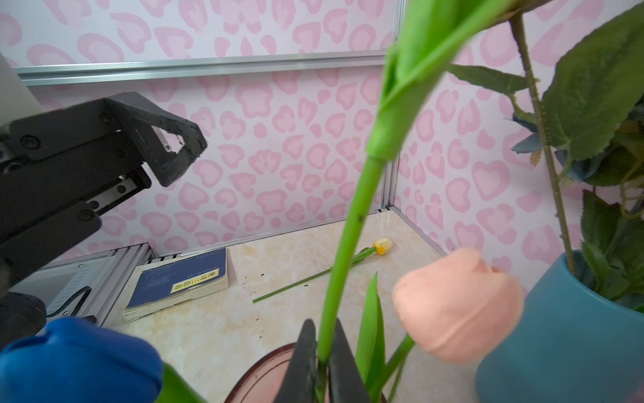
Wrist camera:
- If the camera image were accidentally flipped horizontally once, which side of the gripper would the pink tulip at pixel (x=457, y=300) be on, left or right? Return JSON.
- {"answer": "left"}
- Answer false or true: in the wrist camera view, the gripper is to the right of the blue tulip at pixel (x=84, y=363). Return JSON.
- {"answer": "true"}
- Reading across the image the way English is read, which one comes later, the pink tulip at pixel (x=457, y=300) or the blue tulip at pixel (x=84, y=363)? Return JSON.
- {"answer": "the pink tulip"}
